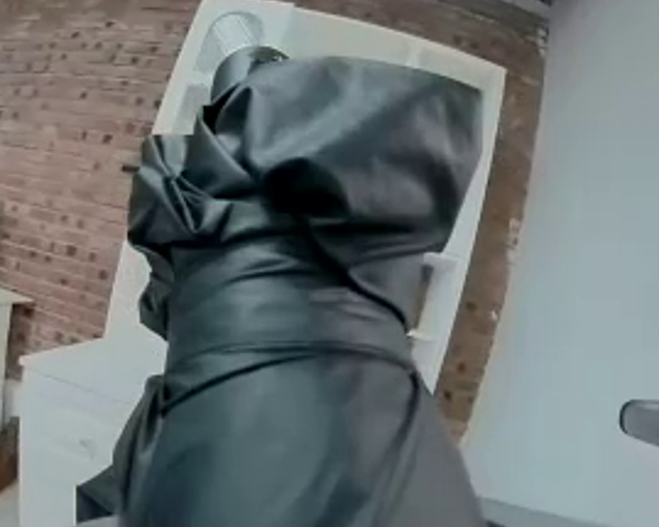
What distance is point (28, 172) from the camera at?
Answer:
136cm
What distance separates point (466, 413) from the camera?
Answer:
137cm
What's the z-distance of point (498, 464) from the camera?
Answer:
110cm
If I'm looking through this camera, how far away is point (407, 60)?
Answer:
114cm
